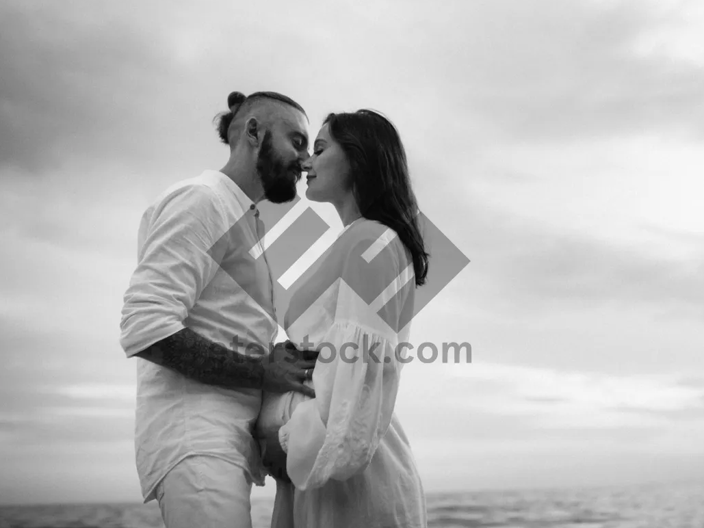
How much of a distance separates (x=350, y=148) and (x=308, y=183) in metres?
0.17

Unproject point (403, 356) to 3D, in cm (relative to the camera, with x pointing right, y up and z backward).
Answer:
(15, -26, -207)

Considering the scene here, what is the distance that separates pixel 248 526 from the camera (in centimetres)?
201

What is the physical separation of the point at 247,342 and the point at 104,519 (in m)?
9.63

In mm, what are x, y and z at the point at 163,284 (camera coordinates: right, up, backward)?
(-538, -59, -2052)

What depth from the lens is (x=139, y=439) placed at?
211cm

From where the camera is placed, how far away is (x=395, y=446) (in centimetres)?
201

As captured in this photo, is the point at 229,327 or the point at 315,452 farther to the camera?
the point at 229,327

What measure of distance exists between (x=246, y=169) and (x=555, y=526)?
359 inches

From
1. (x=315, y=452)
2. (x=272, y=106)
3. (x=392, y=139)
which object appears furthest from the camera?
(x=272, y=106)

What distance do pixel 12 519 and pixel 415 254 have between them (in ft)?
35.4

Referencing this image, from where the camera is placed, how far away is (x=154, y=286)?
204 centimetres

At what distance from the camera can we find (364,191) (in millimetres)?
2097

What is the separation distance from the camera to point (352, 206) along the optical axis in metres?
2.13

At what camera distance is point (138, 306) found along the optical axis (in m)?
2.02

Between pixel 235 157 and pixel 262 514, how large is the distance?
1503 millimetres

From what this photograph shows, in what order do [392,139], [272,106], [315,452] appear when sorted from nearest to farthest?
[315,452], [392,139], [272,106]

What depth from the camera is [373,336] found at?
73.3 inches

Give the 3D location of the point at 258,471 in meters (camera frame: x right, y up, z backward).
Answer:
(-0.28, -0.63, -2.18)

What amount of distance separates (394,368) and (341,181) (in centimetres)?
58

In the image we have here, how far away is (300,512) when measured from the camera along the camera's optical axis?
2.01 m

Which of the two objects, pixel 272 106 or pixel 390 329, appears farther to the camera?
pixel 272 106
